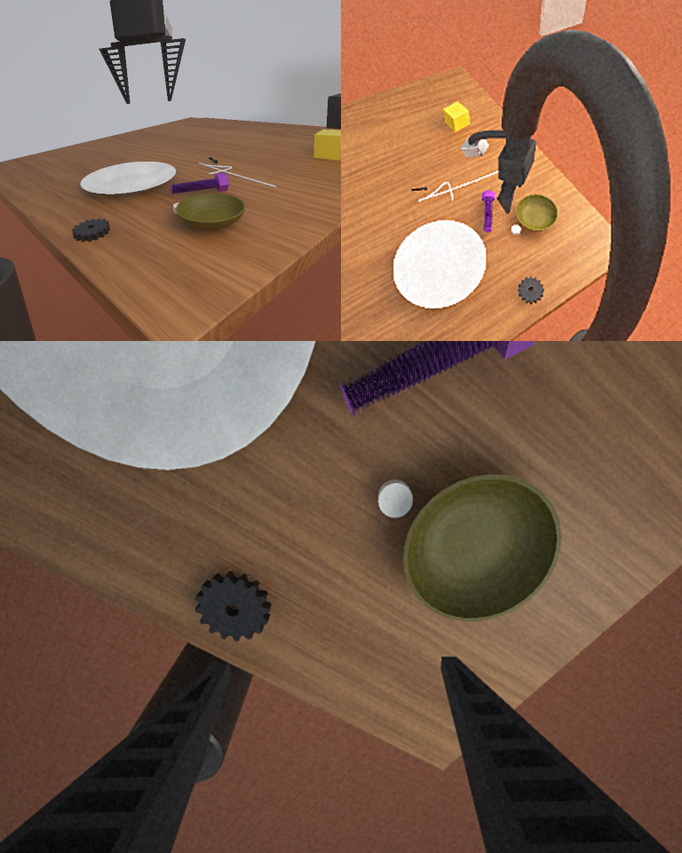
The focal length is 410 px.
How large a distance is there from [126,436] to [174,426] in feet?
0.098

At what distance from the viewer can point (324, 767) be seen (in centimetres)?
166.8

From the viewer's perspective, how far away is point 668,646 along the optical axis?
1340mm

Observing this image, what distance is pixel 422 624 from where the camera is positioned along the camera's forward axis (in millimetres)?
335

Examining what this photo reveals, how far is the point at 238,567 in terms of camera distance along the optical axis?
31.6cm

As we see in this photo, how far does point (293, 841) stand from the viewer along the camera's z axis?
6.266 ft

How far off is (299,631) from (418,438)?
0.575ft

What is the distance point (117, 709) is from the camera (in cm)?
154.6

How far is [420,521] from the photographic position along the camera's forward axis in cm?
27.4

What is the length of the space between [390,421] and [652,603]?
1404mm

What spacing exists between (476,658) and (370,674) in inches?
3.65

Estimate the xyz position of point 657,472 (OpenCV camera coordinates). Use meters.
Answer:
(0.218, -0.085, 0.272)

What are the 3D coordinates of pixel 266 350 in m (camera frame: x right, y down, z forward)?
(-0.043, -0.142, 0.239)

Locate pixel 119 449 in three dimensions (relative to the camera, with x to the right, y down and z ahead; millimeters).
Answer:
(-137, -91, 261)

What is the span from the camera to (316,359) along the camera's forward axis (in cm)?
25.0

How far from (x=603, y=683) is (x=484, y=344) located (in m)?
1.546

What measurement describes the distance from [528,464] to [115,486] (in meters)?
0.285

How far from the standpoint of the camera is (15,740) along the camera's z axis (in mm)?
1639
